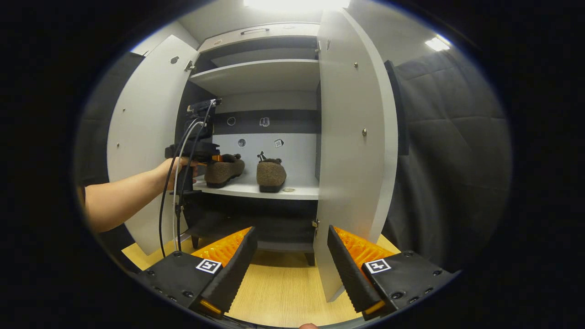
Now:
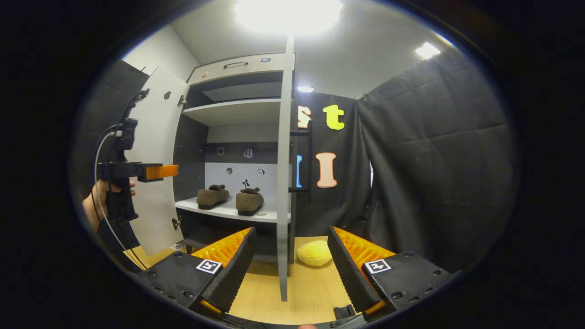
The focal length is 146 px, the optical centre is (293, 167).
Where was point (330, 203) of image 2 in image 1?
hidden
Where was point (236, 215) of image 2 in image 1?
[257, 193]
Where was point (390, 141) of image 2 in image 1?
[411, 119]
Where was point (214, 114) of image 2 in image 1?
[227, 79]
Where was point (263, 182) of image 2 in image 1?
[283, 154]
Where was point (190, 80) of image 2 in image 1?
[201, 47]
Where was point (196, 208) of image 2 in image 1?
[204, 187]
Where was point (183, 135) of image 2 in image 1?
[189, 102]
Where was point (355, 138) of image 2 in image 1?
hidden
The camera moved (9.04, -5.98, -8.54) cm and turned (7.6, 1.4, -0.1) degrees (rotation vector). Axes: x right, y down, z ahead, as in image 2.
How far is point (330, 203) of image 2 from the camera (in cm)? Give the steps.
Same point in image 1: hidden, so can't triangulate
Estimated depth: about 114.0 cm
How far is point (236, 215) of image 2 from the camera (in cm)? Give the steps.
Same point in image 1: (257, 193)
Lens distortion: too large to triangulate
Estimated depth: about 45.9 cm
